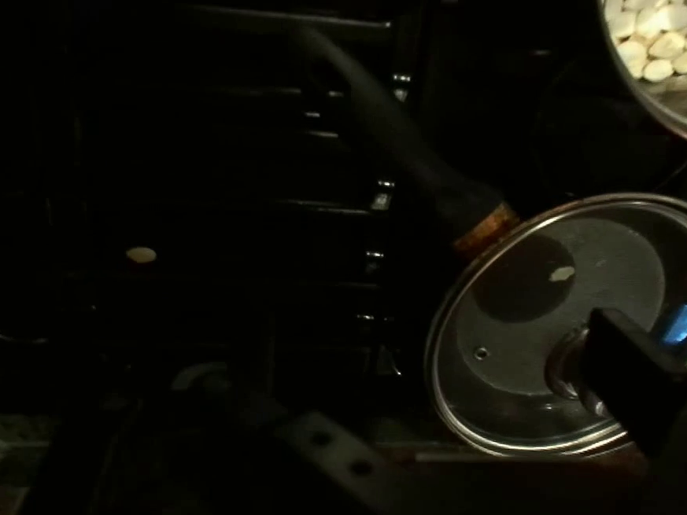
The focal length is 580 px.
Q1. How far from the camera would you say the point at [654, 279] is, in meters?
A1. Approximately 0.396 meters.

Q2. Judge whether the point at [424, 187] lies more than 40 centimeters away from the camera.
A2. No.

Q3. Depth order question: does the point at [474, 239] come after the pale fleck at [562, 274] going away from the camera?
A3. No.

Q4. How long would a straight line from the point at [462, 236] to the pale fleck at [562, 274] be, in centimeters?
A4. Approximately 9.9 centimeters.

